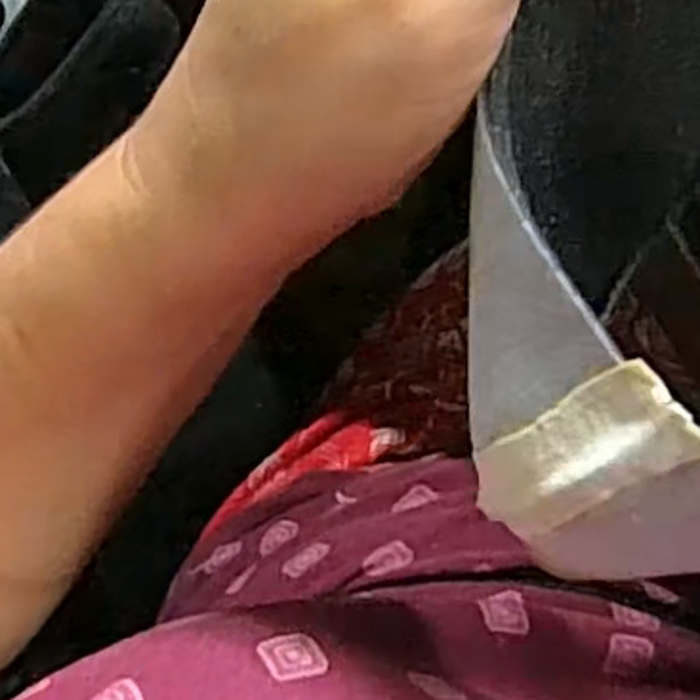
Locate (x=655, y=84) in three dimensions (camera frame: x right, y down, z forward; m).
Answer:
(0.053, -0.046, 0.181)

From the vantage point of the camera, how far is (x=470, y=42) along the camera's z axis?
0.16 m

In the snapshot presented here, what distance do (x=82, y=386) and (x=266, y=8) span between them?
99 mm

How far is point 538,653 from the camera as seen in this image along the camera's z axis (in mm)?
292

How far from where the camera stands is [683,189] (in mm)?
190

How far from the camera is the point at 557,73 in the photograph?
185mm

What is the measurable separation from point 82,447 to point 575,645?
142mm

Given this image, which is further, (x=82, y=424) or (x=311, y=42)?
(x=82, y=424)

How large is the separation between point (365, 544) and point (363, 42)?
262 millimetres

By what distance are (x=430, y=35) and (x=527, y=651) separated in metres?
0.18

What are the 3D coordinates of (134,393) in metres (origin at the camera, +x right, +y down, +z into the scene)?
(-0.048, 0.009, 0.246)

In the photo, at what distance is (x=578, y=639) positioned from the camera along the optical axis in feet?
0.98

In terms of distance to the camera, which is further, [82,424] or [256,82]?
[82,424]

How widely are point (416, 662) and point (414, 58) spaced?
0.16 m

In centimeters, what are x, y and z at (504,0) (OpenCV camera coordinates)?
(2.4, -5.5, 16.2)

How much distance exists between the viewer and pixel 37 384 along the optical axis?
0.23m

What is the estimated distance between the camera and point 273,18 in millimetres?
168

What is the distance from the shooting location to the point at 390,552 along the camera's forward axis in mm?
391

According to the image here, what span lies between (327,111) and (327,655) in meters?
0.13

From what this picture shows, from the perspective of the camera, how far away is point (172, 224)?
201 millimetres
